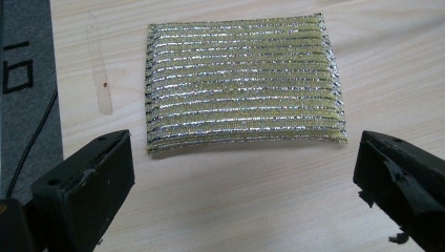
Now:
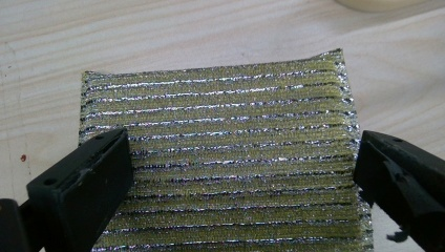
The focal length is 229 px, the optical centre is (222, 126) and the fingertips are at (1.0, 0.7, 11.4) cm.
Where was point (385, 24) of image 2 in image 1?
[350, 1]
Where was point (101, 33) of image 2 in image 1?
[157, 5]
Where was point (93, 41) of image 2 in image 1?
[152, 10]
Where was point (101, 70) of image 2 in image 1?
[161, 24]
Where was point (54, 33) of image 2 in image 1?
[123, 5]
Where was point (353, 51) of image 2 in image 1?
[329, 17]
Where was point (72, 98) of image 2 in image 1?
[139, 46]
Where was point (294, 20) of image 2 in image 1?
out of view
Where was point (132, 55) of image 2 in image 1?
[181, 19]
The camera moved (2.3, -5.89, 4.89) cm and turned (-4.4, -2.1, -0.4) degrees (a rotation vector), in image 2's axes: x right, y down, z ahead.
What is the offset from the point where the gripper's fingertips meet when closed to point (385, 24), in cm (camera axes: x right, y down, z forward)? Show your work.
Match in image 1: (350, 1)
Lens distortion: small
Without the rotation = (350, 1) rotated by (4.4, 2.1, 0.4) degrees = (369, -25)
Disparity in y = -25 - 24 = -49 px
Pixels from centre = -25 - 126 = -151 px
Depth = (focal length * move down - pixels from centre * move ahead) / disparity = (229 * (-5.89) - (-151) * 4.89) / (-49) = (-1348.81 - (-738.39)) / (-49) = -610.42 / (-49) = 12.5 cm
Right of the camera = (x - centre x) * depth / focal length = (385 - 222) * 12.5 / 229 = 8.9 cm
Down from the camera = (y - centre y) * depth / focal length = (24 - 126) * 12.5 / 229 = -5.6 cm
Offset = (right, down, depth) - fingertips = (8.9, -5.6, 12.5) - (1.0, 0.7, 11.4) = (7.9, -6.3, 1.1) cm
Would closing now pinch that exact spot? no
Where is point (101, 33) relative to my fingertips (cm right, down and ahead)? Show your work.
Match in image 1: (157, 5)
Lens distortion: small
Without the rotation = (157, 5) rotated by (4.4, 2.1, 0.4) degrees = (164, -18)
Disparity in x = 164 - 101 = 63 px
Pixels from centre = 164 - 222 = -58 px
Depth = (focal length * move right - pixels from centre * move ahead) / disparity = (229 * 2.3 - (-58) * 4.89) / 63 = (526.7 - (-283.62)) / 63 = 810.32 / 63 = 12.9 cm
Right of the camera = (x - centre x) * depth / focal length = (101 - 222) * 12.9 / 229 = -6.8 cm
Down from the camera = (y - centre y) * depth / focal length = (33 - 126) * 12.9 / 229 = -5.2 cm
Offset = (right, down, depth) - fingertips = (-6.8, -5.2, 12.9) - (1.0, 0.7, 11.4) = (-7.8, -5.9, 1.5) cm
Would closing now pinch that exact spot? no
